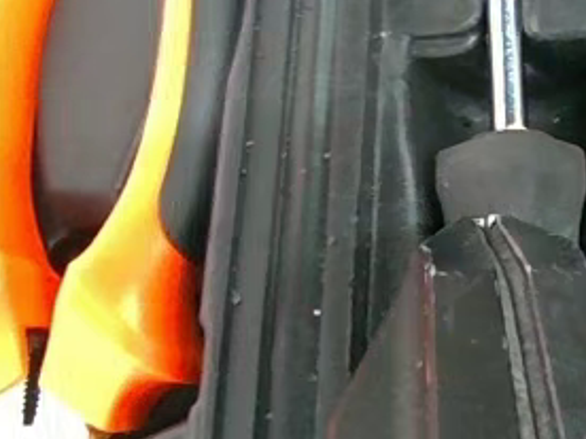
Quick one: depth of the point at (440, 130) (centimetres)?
11.5 cm
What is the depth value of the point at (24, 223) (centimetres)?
13.0 cm
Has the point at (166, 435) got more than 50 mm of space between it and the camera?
yep
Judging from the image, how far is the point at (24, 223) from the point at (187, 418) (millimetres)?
43 mm
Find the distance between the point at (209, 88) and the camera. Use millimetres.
118 mm
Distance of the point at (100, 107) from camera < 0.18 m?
yep
